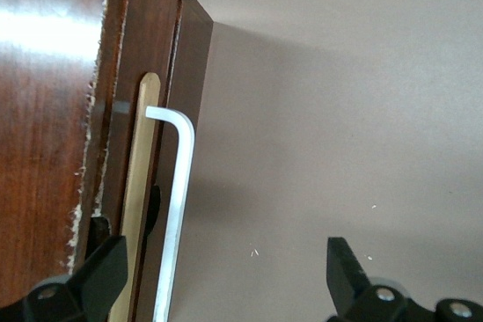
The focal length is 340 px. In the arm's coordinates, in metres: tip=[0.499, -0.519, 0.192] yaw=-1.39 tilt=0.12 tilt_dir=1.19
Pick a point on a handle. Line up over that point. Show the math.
Handle: pixel (178, 193)
Spot straight below the gripper: (258, 178)
Error right in the image ≈ -0.038 m
Error up in the image ≈ 0.019 m (measured parallel to the ground, though from here the point appears below the landing spot)
Image right, in the arm's axes = (cos(yaw), sin(yaw)) = (cos(-1.39), sin(-1.39)) = (0.180, -0.984)
Image up, in the arm's axes = (-sin(yaw), cos(yaw)) = (0.984, 0.180)
Move = error right × image right + error up × image up = -0.038 × (0.180, -0.984) + 0.019 × (0.984, 0.180) = (0.012, 0.041) m
Target = tip + move = (0.499, -0.519) + (0.012, 0.041) = (0.511, -0.478) m
Distance to move = √(0.012² + 0.041²) = 0.043 m
Lined up before moving (within 0.02 m)? 0.043 ≥ 0.02, so no
